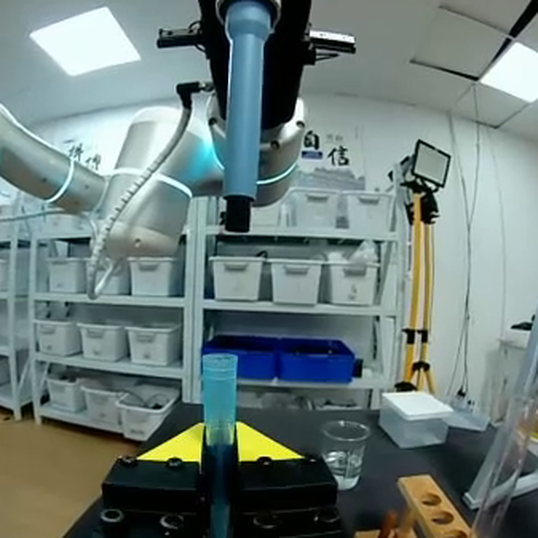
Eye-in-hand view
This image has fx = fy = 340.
1. Give the depth of the white box @ 235,273 relative to the camera.
5.9 feet.
2. Hey, how wide's the white box @ 235,273?
About 0.8 feet across.
